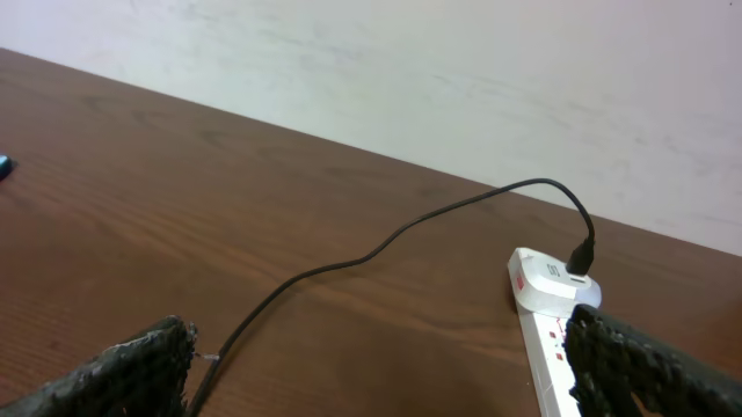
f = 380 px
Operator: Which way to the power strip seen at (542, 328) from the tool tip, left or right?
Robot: Right
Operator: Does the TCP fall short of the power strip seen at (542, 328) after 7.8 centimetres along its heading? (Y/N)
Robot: Y
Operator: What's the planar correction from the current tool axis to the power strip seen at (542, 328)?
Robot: Right: 14.7 centimetres; down: 15.6 centimetres
